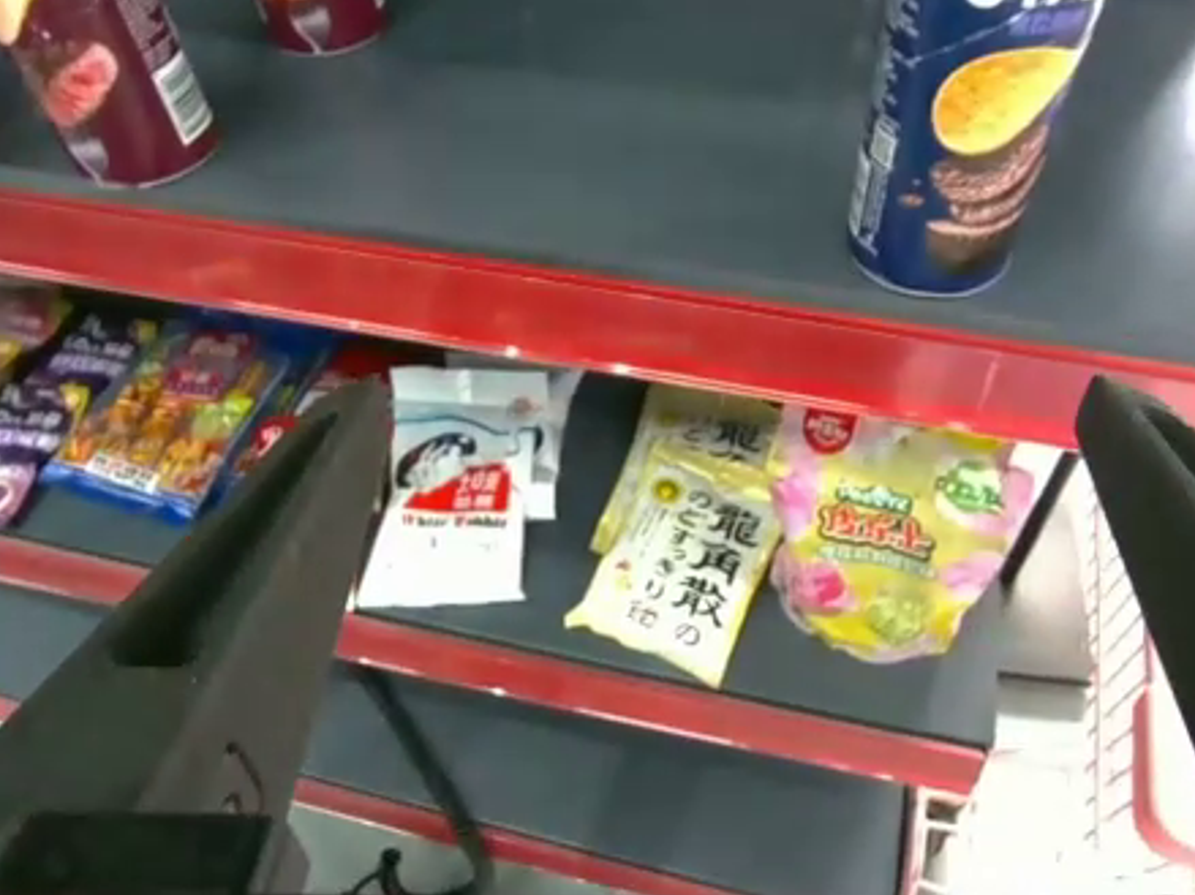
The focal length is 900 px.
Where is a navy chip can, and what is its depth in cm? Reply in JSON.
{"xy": [994, 6], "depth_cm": 25.2}
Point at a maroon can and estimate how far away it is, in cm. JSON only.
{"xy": [61, 1], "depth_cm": 34.5}
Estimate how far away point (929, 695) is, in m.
0.68
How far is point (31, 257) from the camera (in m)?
0.43
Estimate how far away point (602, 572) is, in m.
0.72
